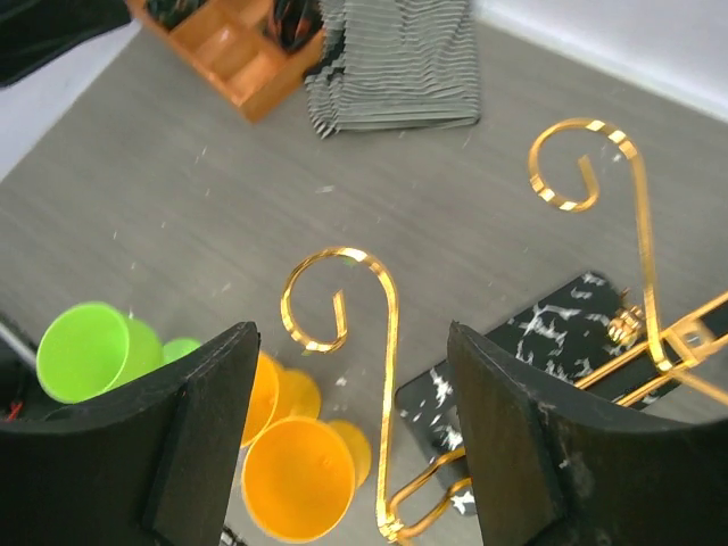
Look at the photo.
[request] Is the surface at [43, 85] or the surface at [611, 295] the nearer one? Reply in plain English.
[reply] The nearer one is the surface at [611, 295].
[request] distance from camera to the surface at [96, 410], in centimetres? Reply in plain English.
[reply] About 7.6cm.
[request] camera to the surface at [462, 211] distance pls
Give it in centimetres. Reply in plain English.
[reply] About 53.9cm.
[request] Distance of the surface at [367, 270] from camera < 40cm?
[reply] No
[request] Let me know whether the surface at [493, 463] is farther from the camera than 20cm.
[reply] No
[request] What's the distance from my viewpoint to the surface at [229, 390], in centimetres? Reply in plain English.
[reply] Looks like 11.7cm.
[request] Next, the distance between the surface at [96, 410] and the surface at [493, 463]. Give it in centimetres. Reply in plain English.
[reply] Roughly 8.2cm.
